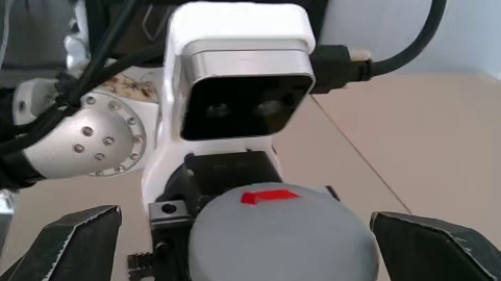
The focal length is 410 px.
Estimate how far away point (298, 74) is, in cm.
12.5
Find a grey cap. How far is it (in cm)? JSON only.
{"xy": [285, 265], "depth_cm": 9.1}
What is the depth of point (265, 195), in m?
0.115
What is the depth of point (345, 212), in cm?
10.6
